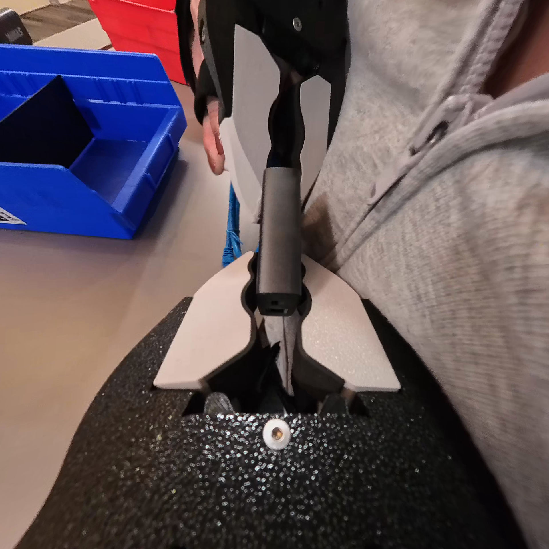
The spot at pixel column 258, row 130 appears at a camera distance of 12.3cm.
The spot at pixel column 376, row 393 appears at a camera distance of 6.2cm.
The spot at pixel column 315, row 28 has a depth from the camera of 12.8cm.
